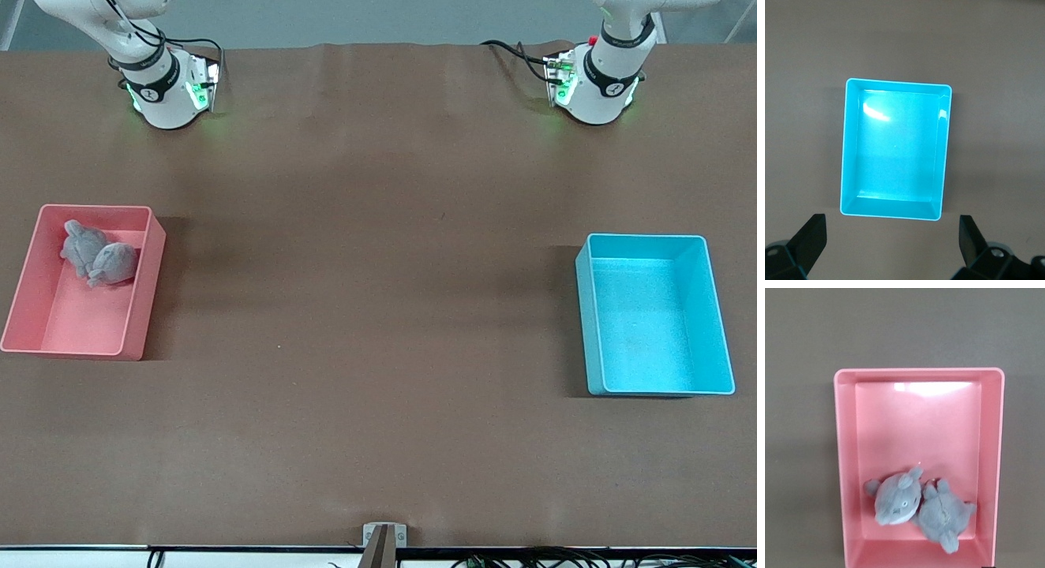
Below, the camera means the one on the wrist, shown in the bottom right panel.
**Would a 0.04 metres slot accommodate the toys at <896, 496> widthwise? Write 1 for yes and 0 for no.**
0

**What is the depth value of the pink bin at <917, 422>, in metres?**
About 0.538 metres.

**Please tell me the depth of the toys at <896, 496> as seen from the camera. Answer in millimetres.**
The depth is 482 millimetres.

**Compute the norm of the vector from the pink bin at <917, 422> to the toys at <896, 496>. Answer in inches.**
Straight line: 5.5 inches.

